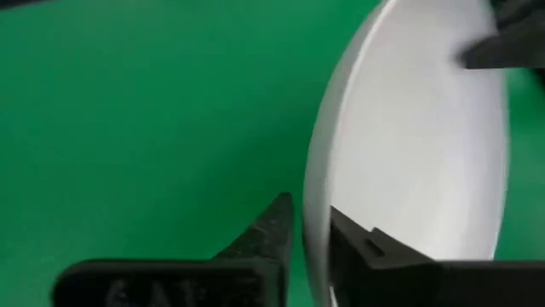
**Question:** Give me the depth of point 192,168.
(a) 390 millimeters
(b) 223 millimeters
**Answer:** b

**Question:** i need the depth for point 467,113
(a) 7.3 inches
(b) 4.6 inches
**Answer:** a

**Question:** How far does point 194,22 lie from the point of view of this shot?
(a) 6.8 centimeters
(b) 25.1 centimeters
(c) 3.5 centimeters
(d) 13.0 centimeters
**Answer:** b

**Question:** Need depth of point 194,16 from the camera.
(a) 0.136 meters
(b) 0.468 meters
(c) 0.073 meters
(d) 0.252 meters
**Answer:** d

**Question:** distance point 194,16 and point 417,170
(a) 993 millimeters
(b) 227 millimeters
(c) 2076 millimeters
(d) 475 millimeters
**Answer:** b

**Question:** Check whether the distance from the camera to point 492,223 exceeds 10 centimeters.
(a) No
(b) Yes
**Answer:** b

